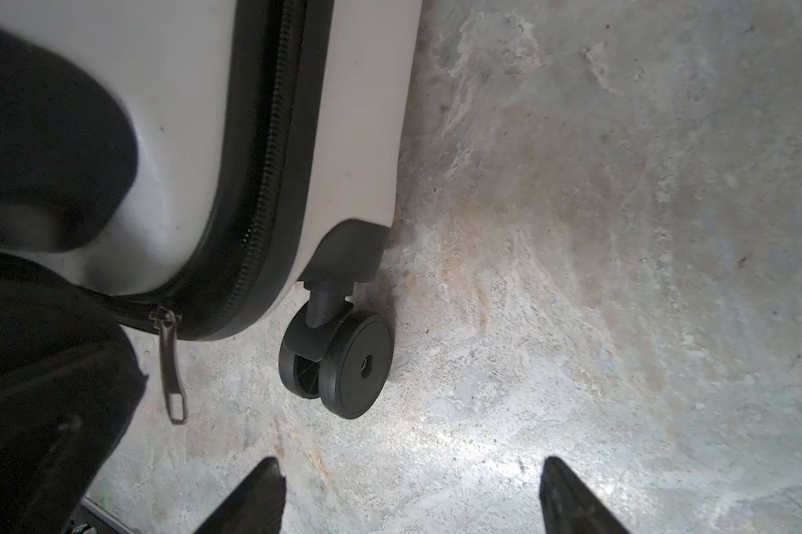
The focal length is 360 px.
Right now, the wheel at pixel (358, 359) is 10.8 centimeters from the gripper tips.
